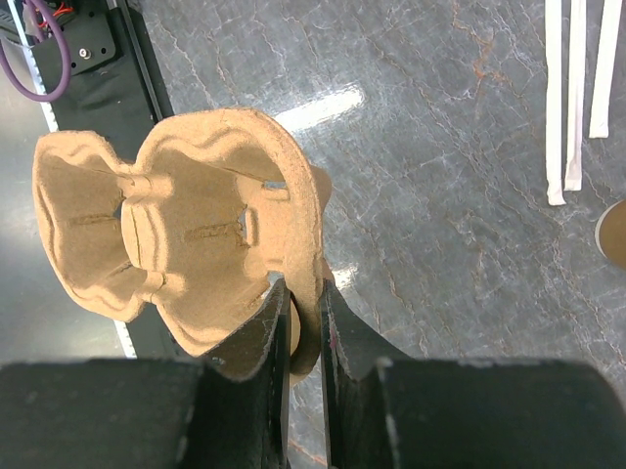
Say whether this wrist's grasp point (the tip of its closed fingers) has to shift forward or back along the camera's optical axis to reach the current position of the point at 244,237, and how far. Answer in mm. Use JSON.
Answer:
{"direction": "forward", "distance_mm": 47}

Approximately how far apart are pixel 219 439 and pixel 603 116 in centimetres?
40.5

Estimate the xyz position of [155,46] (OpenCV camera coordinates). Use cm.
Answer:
(-16.6, -20.1, 40.2)

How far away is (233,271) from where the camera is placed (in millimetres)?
197

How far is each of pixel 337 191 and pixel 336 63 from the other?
0.122 m

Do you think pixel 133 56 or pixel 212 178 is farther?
pixel 133 56

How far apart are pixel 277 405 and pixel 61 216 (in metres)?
0.217

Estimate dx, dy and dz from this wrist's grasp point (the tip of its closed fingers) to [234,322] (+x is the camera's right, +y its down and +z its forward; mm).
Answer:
(-33, 19, 23)

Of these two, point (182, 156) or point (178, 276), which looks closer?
point (182, 156)

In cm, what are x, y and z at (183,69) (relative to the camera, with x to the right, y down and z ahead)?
(-13.4, -17.4, 39.9)

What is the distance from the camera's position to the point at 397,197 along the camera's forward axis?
370 mm

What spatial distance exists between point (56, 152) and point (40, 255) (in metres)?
0.316

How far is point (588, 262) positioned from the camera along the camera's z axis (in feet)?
1.123

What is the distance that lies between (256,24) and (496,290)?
34.9 cm

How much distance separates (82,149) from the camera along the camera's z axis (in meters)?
0.195

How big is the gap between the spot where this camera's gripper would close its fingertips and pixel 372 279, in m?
0.244

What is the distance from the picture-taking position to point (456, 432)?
30 mm

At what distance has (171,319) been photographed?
0.177 metres

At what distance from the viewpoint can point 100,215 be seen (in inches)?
9.75

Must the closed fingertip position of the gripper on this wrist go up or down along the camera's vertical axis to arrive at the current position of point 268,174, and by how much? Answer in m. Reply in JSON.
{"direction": "up", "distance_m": 0.047}

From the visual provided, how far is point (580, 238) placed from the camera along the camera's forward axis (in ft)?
1.120

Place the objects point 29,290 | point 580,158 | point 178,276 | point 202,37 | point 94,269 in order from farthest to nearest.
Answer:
point 29,290, point 202,37, point 580,158, point 94,269, point 178,276

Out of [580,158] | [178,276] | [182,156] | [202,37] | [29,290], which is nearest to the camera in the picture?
[182,156]

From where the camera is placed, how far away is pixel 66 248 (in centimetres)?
23.8

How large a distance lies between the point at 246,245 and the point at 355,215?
0.200 metres

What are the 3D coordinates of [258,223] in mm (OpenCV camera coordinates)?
(-26, -6, 187)
